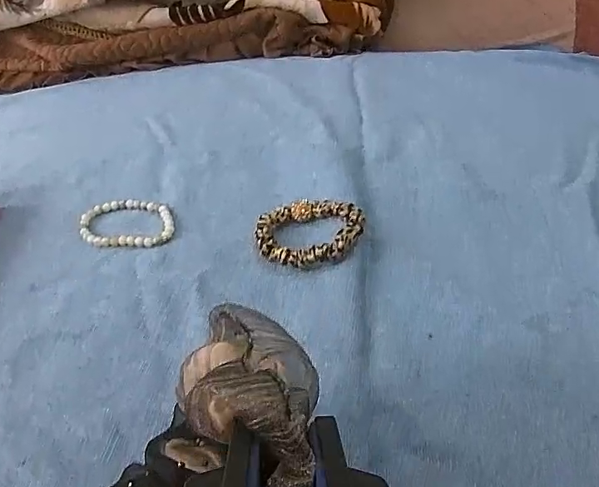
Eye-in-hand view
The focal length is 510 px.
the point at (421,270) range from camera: 0.260 m
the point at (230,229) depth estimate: 0.300 m
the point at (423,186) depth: 0.323 m
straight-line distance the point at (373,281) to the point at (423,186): 0.098 m
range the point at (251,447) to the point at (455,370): 0.133 m
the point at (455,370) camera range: 0.208 m
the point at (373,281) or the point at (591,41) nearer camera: the point at (373,281)
